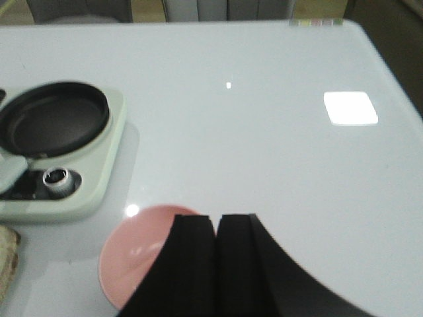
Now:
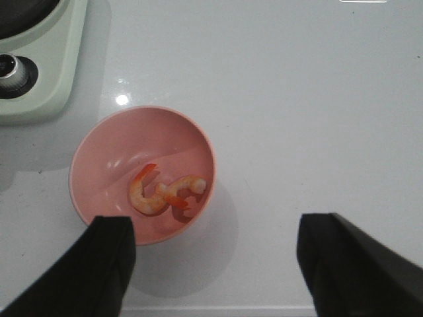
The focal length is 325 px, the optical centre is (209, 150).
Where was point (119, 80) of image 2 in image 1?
[143, 188]
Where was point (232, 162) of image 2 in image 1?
hidden
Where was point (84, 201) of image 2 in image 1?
[109, 283]
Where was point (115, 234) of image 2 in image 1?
on the gripper
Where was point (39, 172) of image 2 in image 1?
[69, 262]
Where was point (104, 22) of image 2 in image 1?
[133, 144]
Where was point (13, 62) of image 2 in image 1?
[65, 173]
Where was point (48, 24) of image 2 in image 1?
[93, 145]
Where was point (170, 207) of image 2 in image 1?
hidden
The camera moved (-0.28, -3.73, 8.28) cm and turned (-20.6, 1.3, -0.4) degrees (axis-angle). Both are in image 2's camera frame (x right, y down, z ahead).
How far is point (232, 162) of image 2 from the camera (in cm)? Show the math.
In image 1: hidden, so can't triangulate
Depth by eye ≈ 37.0 cm
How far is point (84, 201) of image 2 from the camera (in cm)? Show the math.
In image 1: (109, 283)
Lens distortion: small
Without the rotation = (109, 283) rotated by (20.6, -1.3, 0.4) degrees = (108, 159)
Disparity in y = 159 - 201 = -42 px
Pixels from centre = 159 - 150 = 9 px
Depth = (focal length · move down - pixels from centre · move ahead) / disparity = (325 · (-3.73) - 9 · 8.28) / (-42) = (-1212.25 - 74.52) / (-42) = -1286.77 / (-42) = 30.6 cm
